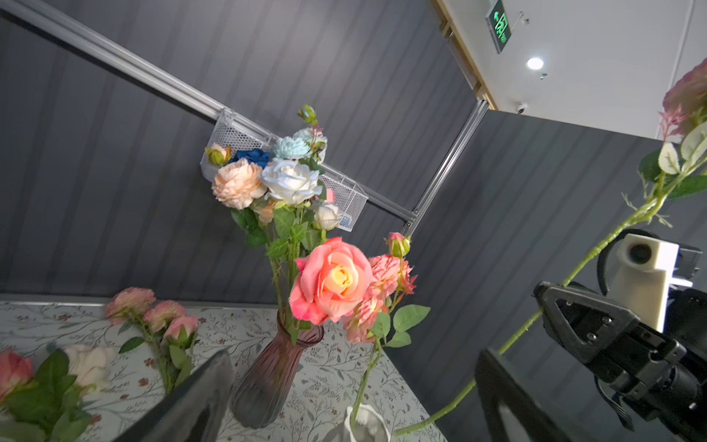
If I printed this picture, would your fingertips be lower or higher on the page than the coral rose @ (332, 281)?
In the picture, the fingertips appear lower than the coral rose @ (332, 281).
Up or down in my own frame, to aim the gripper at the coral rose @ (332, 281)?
In the gripper's frame, pointing straight at the coral rose @ (332, 281) requires the gripper to move down.
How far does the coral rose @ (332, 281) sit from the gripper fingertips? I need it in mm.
The fingertips are 148 mm from the coral rose @ (332, 281).
